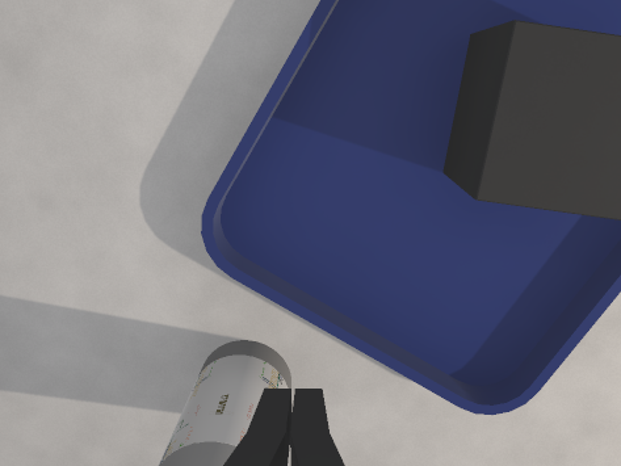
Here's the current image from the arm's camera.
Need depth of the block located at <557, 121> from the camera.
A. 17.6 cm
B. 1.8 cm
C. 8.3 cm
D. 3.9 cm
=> A
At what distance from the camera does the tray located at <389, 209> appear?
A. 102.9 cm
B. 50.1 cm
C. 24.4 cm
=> C
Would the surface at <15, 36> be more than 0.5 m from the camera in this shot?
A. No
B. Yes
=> A
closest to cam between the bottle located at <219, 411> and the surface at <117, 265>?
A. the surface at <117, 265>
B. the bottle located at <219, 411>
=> B
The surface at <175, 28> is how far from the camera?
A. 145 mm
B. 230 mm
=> B
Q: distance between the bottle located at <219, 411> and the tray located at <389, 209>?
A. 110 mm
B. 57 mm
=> A
